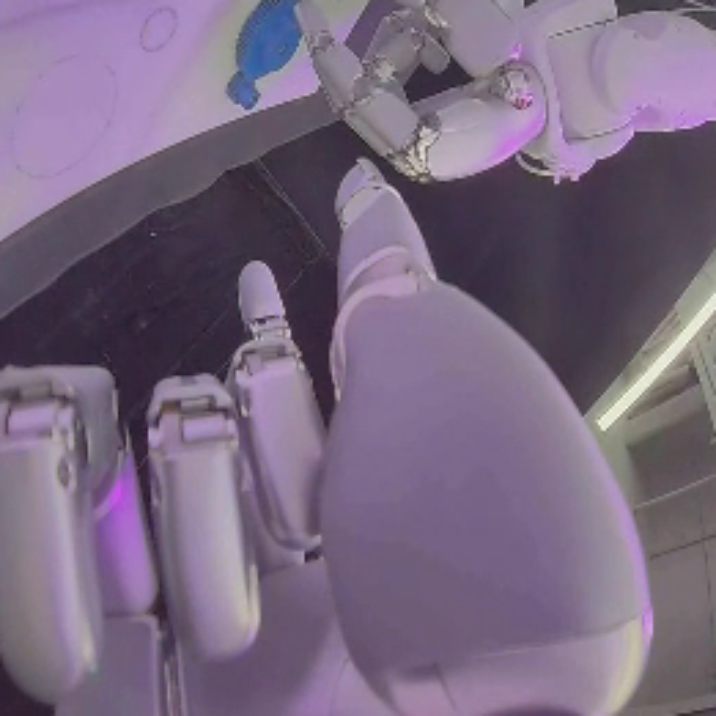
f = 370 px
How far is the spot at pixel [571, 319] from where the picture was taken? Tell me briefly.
In camera coordinates, the spot at pixel [571, 319] has a depth of 923mm.

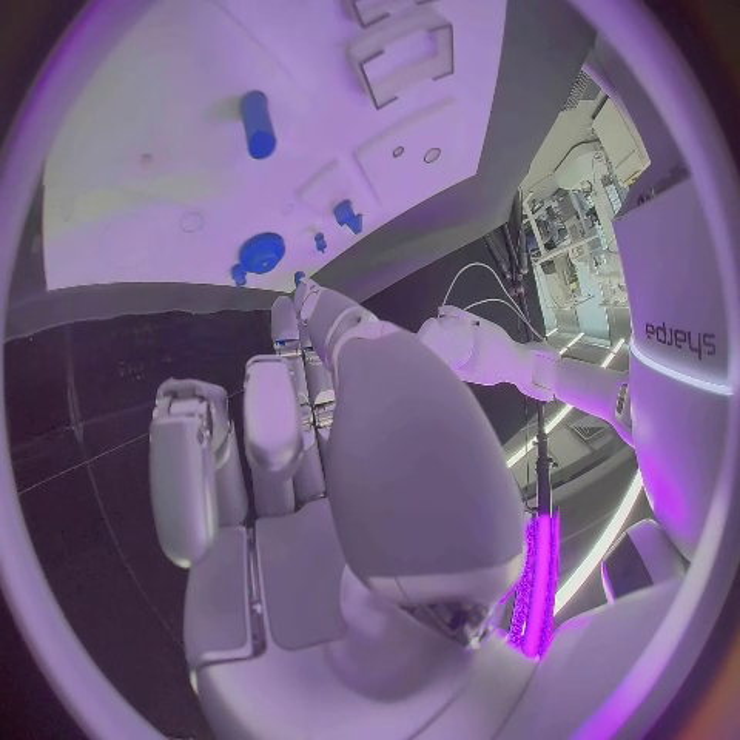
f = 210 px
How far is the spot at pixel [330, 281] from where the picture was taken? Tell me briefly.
In camera coordinates, the spot at pixel [330, 281] has a depth of 466mm.

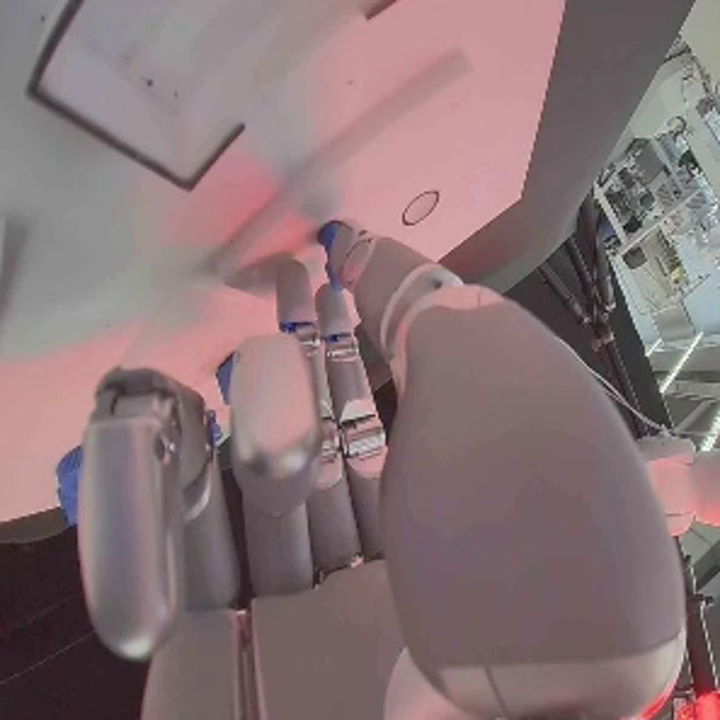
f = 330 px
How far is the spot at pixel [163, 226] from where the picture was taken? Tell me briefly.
In camera coordinates, the spot at pixel [163, 226] has a depth of 91mm.

